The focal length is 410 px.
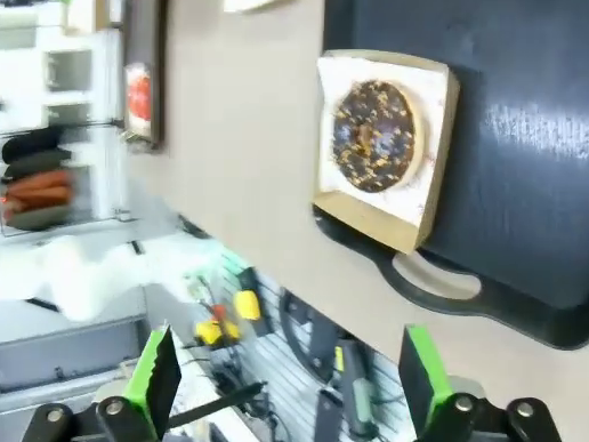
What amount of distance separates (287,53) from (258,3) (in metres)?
0.073

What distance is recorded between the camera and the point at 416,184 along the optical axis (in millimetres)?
305

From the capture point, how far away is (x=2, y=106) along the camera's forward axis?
9.800 ft

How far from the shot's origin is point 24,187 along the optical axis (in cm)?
324.5

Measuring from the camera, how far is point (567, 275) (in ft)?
0.793

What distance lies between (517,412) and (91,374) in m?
5.161

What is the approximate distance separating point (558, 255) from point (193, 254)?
0.875 meters

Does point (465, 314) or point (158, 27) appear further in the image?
point (158, 27)

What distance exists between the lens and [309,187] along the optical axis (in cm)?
46.1

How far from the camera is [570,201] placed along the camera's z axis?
235 mm

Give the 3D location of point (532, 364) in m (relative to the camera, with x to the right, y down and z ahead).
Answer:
(0.186, 0.111, 0.272)

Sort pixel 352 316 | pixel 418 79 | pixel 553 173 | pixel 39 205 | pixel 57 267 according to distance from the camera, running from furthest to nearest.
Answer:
1. pixel 39 205
2. pixel 57 267
3. pixel 352 316
4. pixel 418 79
5. pixel 553 173

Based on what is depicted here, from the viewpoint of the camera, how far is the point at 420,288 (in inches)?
13.36

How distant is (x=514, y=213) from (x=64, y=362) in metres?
4.925

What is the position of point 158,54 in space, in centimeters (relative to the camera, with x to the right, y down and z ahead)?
(-26.0, -32.1, 72.3)

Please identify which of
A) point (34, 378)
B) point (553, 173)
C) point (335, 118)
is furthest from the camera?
point (34, 378)

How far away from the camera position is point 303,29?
42.5 centimetres

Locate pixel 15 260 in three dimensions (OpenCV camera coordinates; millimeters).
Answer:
(-608, 87, 758)

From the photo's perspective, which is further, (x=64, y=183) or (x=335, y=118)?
(x=64, y=183)

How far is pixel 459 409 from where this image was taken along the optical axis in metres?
0.092

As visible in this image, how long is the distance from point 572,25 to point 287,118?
0.329m

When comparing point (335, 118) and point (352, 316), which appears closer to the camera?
point (335, 118)

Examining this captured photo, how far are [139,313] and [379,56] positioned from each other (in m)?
4.772
